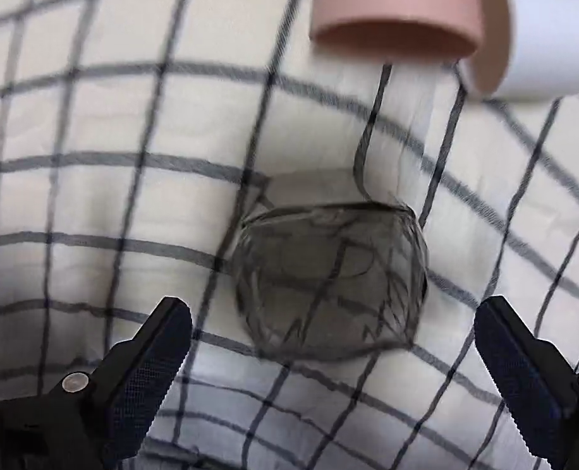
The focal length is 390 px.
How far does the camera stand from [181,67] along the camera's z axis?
0.629 ft

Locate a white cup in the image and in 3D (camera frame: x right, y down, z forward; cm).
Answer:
[547,40], at (10.4, -7.8, 11.7)

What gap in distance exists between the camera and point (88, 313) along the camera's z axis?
0.239 m

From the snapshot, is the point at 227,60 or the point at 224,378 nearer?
the point at 227,60

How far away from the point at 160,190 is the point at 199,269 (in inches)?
1.98

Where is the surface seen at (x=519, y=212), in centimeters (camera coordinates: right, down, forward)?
(13.6, -1.1, 20.2)

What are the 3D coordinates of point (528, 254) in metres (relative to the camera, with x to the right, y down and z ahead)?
(0.147, 0.016, 0.210)

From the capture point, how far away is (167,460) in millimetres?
298

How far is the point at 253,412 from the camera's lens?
0.264 metres

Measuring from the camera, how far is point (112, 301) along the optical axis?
23.5cm

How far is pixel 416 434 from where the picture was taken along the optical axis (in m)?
0.246

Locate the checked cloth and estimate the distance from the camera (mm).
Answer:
(105, 63), 192 mm

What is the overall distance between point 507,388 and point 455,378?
0.164m

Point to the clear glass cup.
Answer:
[330,280]

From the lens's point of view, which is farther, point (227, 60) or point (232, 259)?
point (232, 259)

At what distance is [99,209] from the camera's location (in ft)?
0.714

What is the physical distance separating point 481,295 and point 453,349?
0.133ft

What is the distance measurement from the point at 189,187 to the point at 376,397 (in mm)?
178

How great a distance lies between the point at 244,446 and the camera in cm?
28.4

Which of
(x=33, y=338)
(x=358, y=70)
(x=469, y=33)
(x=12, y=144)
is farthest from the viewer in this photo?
(x=33, y=338)
